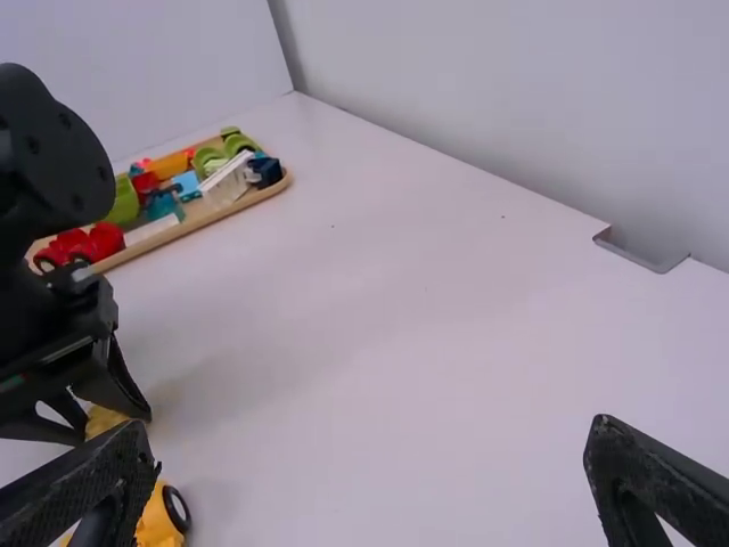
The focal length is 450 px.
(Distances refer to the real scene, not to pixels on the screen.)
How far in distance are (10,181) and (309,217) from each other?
0.341 meters

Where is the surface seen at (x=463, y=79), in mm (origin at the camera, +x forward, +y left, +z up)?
(505, -110, 226)

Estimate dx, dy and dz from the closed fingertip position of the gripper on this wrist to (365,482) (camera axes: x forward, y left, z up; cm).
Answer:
(16.2, 0.1, -8.3)

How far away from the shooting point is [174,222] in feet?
1.731

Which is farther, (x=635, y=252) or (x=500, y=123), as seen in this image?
(x=500, y=123)

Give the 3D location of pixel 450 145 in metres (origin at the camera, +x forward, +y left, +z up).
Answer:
(0.578, -0.110, 0.173)

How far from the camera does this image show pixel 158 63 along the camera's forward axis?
75.8cm

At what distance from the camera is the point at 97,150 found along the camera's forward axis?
0.212 meters

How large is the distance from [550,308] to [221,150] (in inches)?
20.68

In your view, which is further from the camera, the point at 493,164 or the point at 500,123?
the point at 493,164

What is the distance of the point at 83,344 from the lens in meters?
0.248

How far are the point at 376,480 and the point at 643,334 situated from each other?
0.200 meters

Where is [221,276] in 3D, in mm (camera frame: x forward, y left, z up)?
(449, 145, 2)

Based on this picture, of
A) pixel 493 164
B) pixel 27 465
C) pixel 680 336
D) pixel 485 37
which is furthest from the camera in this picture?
pixel 493 164

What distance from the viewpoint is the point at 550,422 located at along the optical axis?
0.262 m

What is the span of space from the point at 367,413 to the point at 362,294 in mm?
118

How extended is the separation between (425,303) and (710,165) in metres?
0.229

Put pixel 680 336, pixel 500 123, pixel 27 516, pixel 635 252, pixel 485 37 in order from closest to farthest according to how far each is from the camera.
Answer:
pixel 27 516 → pixel 680 336 → pixel 635 252 → pixel 485 37 → pixel 500 123

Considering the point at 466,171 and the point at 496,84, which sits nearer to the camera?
the point at 496,84

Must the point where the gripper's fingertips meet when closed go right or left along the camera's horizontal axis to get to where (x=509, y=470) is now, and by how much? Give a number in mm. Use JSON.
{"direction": "right", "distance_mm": 79}

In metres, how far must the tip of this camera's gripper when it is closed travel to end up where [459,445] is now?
0.188

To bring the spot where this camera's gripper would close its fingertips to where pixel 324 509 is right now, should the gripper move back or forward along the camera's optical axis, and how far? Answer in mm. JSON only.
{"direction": "forward", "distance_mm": 154}

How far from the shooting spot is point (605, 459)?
0.086 meters

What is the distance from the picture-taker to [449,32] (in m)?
0.489

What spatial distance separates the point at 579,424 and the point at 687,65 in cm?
25.4

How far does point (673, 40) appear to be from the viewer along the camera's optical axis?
0.997ft

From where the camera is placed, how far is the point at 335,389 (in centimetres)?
31.3
